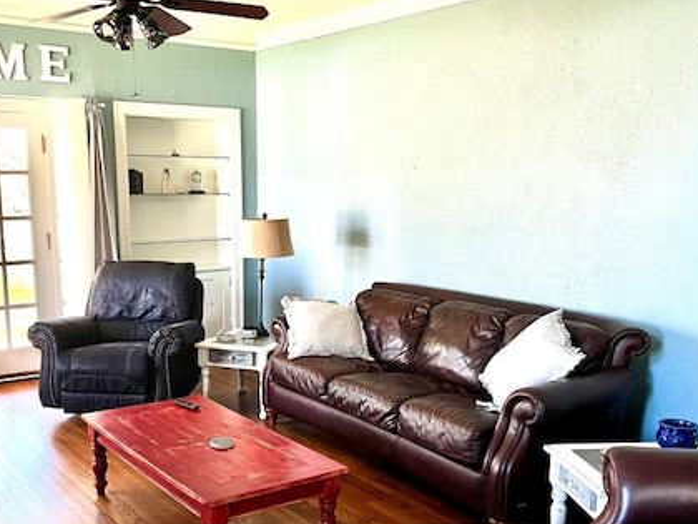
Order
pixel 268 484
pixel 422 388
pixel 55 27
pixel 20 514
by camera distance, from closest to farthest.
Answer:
pixel 268 484
pixel 20 514
pixel 422 388
pixel 55 27

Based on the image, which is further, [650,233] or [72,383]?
[72,383]

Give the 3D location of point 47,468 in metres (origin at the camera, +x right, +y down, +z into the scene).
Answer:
(-1.61, 1.10, 3.97)

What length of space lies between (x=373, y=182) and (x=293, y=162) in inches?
41.1

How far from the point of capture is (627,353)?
366 centimetres

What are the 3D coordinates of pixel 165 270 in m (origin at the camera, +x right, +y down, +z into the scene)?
(-1.27, 0.06, 5.27)

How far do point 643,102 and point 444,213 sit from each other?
143 centimetres

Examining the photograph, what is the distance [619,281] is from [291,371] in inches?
73.6

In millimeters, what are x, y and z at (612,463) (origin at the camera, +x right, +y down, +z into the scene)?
(851, 652, 2506)

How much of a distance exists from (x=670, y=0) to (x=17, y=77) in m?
4.19

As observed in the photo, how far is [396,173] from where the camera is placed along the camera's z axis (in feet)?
17.2

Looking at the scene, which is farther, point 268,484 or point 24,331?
point 24,331

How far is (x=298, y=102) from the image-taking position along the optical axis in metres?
6.15

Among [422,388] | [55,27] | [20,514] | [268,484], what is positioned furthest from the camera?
[55,27]

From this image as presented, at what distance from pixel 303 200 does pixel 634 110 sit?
9.47 ft

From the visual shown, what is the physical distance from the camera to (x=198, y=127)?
6.67 meters

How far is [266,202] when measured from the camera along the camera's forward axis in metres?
6.63

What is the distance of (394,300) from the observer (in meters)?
4.81

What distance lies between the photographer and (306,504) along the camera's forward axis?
3640 millimetres

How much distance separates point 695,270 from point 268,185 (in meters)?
3.79

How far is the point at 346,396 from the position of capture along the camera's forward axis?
411 centimetres

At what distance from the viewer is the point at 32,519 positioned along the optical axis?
336 cm

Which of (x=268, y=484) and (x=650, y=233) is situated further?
(x=650, y=233)
